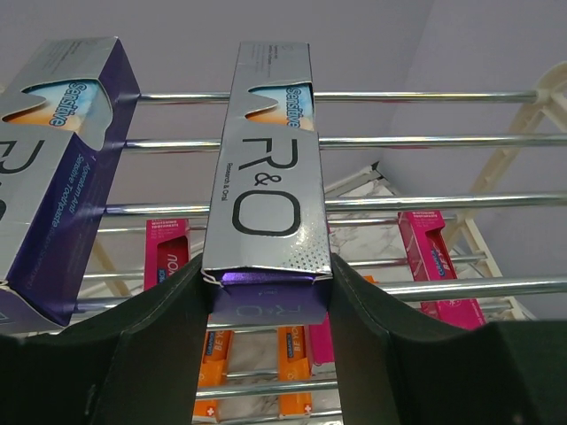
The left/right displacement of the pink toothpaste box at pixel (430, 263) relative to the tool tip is 14.5 centimeters right.
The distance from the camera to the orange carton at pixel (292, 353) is 43.1 centimeters.
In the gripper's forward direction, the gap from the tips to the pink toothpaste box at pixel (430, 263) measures 9.7 centimeters.
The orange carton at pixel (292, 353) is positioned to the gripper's right.
